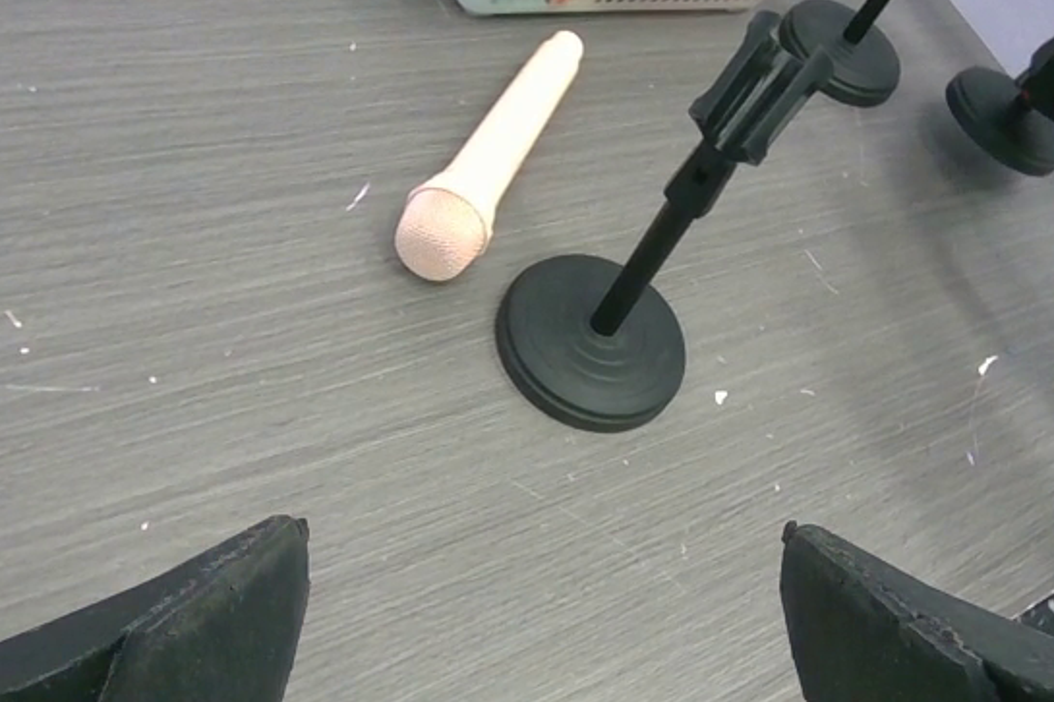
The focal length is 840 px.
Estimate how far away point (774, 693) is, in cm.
42.6
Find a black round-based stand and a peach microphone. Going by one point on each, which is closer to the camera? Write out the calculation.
Black round-based stand: pixel (1010, 128), depth: about 67.6 cm
Peach microphone: pixel (445, 229), depth: about 43.8 cm
Compare the depths: 43.8 < 67.6
Closer to the camera: peach microphone
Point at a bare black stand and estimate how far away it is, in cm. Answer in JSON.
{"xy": [588, 331], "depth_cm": 46.4}
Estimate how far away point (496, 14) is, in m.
0.579
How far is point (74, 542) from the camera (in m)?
0.350
